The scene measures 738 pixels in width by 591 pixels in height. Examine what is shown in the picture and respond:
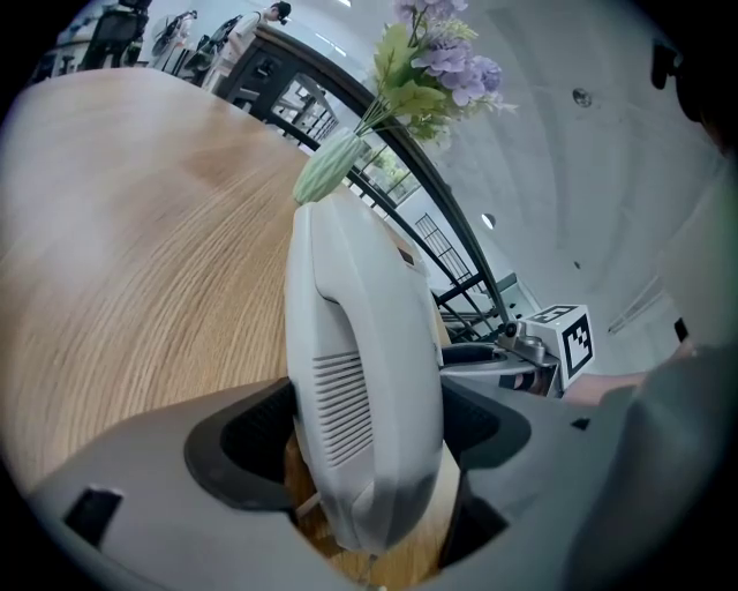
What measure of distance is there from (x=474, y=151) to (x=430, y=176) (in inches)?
188.91

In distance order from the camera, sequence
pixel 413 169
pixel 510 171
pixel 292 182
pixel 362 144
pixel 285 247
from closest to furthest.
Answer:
pixel 285 247, pixel 362 144, pixel 292 182, pixel 413 169, pixel 510 171

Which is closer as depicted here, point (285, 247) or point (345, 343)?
point (345, 343)

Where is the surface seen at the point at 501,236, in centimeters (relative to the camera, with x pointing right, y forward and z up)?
(432.2, 473.8, 194.6)

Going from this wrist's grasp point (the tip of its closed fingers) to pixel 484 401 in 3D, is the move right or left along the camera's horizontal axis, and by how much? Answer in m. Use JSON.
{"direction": "right", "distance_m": 0.044}

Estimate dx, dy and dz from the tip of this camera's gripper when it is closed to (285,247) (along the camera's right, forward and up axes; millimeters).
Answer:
(-95, 59, 104)

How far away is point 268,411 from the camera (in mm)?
68

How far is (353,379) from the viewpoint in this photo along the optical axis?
3.66 inches

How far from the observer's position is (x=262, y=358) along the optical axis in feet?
0.33

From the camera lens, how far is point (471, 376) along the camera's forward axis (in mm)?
135

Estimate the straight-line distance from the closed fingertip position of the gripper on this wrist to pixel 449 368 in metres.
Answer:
0.08

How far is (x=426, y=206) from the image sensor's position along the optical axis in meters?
5.71

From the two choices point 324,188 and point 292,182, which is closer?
point 324,188

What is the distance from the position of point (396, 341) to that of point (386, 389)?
22 mm

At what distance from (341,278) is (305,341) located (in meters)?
0.04

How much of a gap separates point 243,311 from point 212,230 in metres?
0.08

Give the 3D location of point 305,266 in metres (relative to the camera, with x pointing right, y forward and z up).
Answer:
(-0.038, 0.100, 0.018)

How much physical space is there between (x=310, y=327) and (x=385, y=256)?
56 mm

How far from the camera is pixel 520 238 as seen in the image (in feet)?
13.25

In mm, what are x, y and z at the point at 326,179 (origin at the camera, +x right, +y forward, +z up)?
(-57, 211, 160)

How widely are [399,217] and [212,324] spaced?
0.77 meters

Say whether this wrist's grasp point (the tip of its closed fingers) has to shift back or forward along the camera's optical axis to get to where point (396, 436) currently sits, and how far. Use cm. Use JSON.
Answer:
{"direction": "back", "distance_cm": 4.2}

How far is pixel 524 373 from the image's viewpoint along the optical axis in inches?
5.03

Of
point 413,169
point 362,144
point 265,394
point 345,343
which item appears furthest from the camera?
point 413,169

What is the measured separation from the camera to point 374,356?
7.7 centimetres

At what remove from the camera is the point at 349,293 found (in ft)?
0.28
